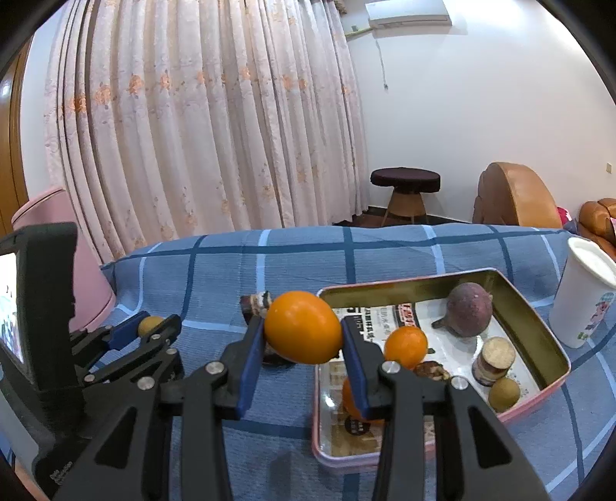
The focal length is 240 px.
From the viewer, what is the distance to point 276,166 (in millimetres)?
1343

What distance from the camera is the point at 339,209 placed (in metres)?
2.112

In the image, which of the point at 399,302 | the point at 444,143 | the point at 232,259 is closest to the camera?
the point at 399,302

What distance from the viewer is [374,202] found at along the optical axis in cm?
245.4

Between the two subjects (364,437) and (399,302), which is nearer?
(364,437)

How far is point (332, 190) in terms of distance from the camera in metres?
1.963

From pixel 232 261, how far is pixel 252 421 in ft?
0.633

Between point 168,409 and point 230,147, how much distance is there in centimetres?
126.7

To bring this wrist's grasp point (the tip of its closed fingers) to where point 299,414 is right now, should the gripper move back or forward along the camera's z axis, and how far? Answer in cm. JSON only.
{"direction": "forward", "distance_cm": 2.4}

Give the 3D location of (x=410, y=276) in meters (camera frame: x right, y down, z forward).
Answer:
(0.119, 0.013, 0.238)

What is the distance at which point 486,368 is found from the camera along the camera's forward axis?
0.125 metres

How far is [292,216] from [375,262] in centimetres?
134.9

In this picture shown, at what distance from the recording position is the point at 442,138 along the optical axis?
67.37 inches

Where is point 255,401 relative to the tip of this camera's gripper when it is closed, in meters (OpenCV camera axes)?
(-0.038, 0.075, 0.037)

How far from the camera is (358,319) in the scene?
22.0 cm

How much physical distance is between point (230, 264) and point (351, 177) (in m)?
2.051

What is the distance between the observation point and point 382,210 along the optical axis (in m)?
2.407

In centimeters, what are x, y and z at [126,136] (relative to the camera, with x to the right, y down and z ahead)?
(-73.3, -53.6, 67.9)

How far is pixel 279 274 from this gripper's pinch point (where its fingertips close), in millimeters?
148

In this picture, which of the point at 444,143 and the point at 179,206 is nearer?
the point at 179,206

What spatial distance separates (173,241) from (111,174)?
0.712m

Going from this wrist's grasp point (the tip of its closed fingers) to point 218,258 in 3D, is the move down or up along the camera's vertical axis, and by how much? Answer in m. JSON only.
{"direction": "up", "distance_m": 0.044}

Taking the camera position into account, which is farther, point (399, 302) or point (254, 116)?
point (254, 116)

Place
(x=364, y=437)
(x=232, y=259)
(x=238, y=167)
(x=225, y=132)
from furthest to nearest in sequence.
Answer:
(x=238, y=167), (x=225, y=132), (x=232, y=259), (x=364, y=437)

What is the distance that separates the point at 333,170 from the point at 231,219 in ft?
3.514

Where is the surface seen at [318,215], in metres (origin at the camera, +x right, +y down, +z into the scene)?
(0.147, -0.393, 1.883)

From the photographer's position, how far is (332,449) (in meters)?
0.122
